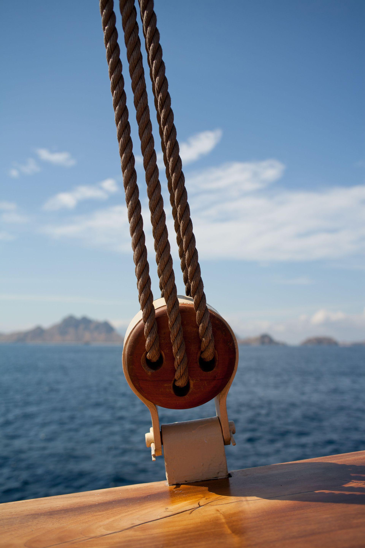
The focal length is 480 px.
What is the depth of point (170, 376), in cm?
60.3
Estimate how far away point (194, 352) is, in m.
0.61
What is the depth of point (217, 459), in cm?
62.7
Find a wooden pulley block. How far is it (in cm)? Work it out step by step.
Position in the image: (198, 373)
Edges: (163, 299), (198, 478)
Apparent size = sqrt((198 - 163)**2 + (478 - 299)**2) = 182 px
Physical size ~ 23.0 cm
Distance = focal length * physical size / apparent size = 480 * 23.0 / 182 = 60.7 cm
